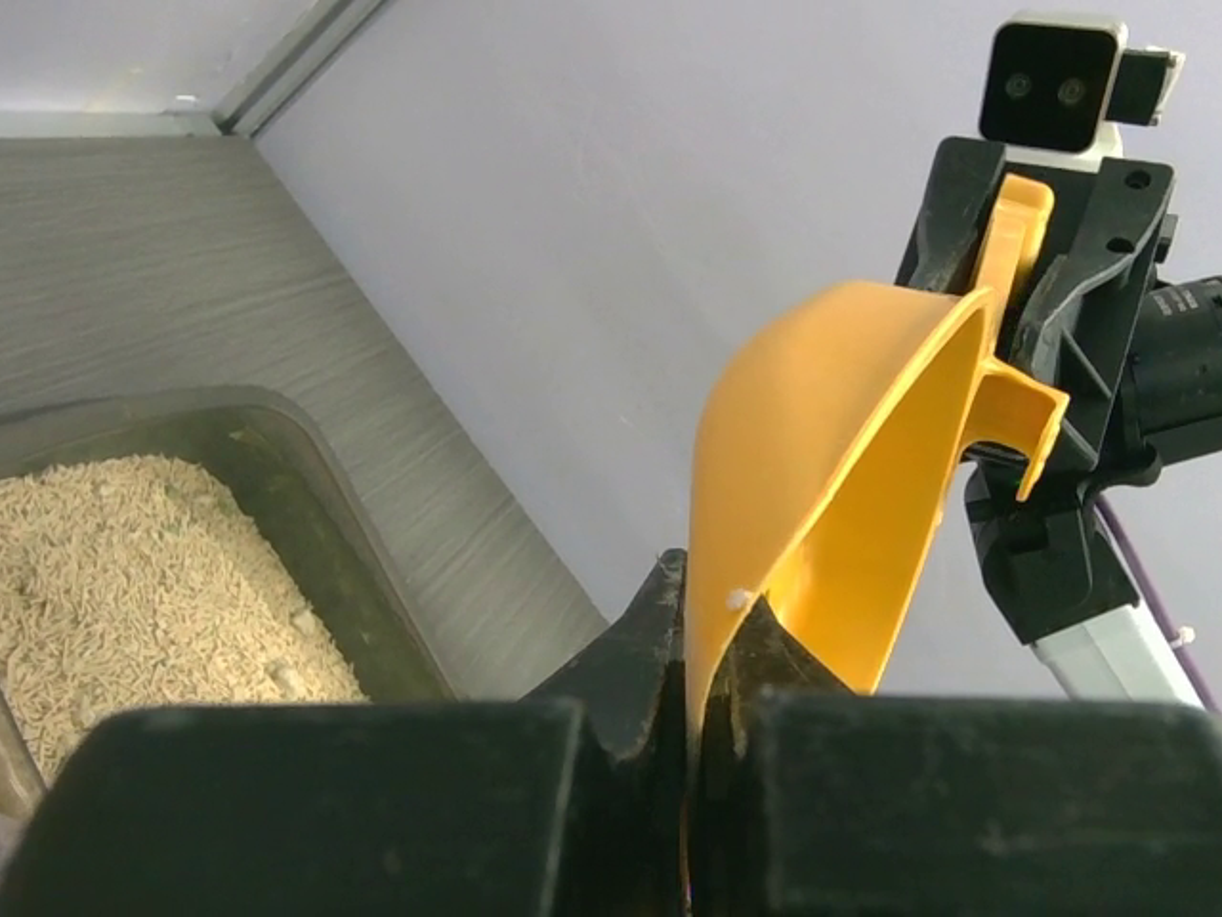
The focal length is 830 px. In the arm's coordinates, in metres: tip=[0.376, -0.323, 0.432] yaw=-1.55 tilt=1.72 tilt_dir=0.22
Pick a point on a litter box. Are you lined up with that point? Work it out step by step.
Litter box: pixel (235, 430)
Spot straight below the gripper: left of the image
Error right in the image ≈ -0.045 m, ignoring height (the point only appears right of the landing spot because of the viewpoint)
Error up in the image ≈ 0.295 m
Image right, in the arm's axes = (cos(yaw), sin(yaw)) = (cos(-1.55), sin(-1.55)) = (0.021, -1.000)
Image up, in the arm's axes = (-sin(yaw), cos(yaw)) = (1.000, 0.021)
Move = error right × image right + error up × image up = -0.045 × (0.021, -1.000) + 0.295 × (1.000, 0.021) = (0.294, 0.051) m
Target = tip + move = (0.376, -0.323) + (0.294, 0.051) = (0.670, -0.272) m
Distance to move = √(0.294² + 0.051²) = 0.298 m
Lined up (within 0.02 m)? 0.298 ≥ 0.02, so no
